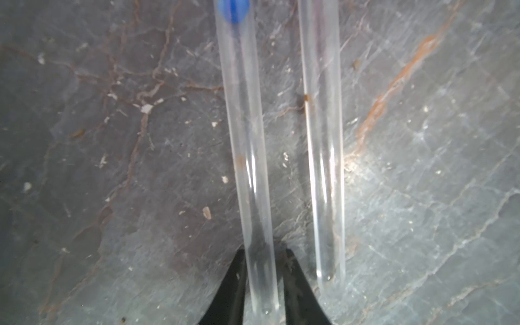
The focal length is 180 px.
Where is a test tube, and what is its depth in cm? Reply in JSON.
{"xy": [233, 11], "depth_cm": 7.7}
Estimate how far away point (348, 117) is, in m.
0.085
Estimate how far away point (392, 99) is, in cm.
8.5
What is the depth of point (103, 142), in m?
0.086
